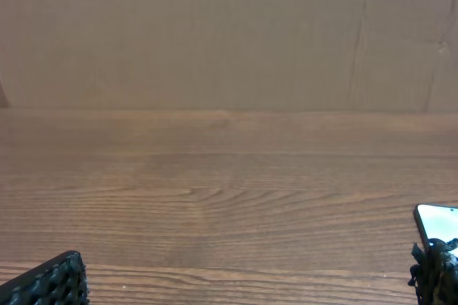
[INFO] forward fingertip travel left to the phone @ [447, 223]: 20.0 cm
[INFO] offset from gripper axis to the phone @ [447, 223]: right: 21.4 cm, down: 14.1 cm
